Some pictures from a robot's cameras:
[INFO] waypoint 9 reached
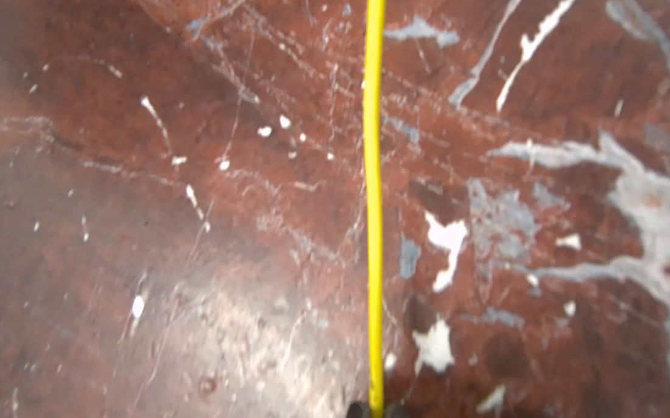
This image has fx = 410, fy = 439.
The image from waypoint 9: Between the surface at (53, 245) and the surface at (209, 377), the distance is 6 cm.
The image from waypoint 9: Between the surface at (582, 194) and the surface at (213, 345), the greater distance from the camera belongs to the surface at (213, 345).
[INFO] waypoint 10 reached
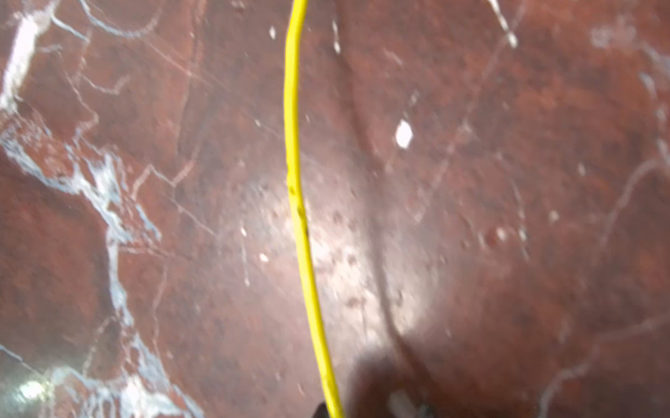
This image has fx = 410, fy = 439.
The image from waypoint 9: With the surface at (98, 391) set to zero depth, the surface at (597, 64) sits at -4 cm.
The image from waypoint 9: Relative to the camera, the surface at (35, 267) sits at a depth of 14 cm.
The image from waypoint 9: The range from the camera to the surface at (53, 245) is 13 cm.
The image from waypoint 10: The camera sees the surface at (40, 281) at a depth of 16 cm.
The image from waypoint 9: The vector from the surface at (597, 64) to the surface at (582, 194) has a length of 3 cm.
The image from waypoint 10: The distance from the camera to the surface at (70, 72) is 14 cm.
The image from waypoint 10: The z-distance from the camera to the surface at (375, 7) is 10 cm.
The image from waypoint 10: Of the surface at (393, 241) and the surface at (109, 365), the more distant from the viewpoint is the surface at (109, 365).
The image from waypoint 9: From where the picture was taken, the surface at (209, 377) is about 12 cm away.
